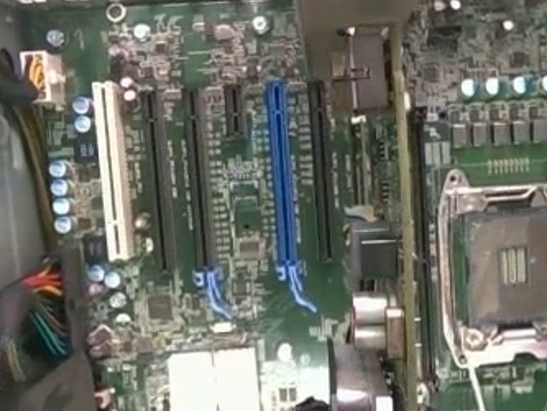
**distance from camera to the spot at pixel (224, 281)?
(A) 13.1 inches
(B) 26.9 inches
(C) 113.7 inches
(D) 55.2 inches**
A

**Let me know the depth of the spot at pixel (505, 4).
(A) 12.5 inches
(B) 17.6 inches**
A

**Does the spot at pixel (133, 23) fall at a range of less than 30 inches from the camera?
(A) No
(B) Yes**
B

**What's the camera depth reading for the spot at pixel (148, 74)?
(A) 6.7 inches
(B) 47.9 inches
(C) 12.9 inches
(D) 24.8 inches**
C

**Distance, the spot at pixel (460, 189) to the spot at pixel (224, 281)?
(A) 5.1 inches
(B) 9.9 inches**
A

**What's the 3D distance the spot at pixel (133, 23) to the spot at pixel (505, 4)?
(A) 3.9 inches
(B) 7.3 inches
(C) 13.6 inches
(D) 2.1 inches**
B

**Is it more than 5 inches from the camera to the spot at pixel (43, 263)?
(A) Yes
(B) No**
A

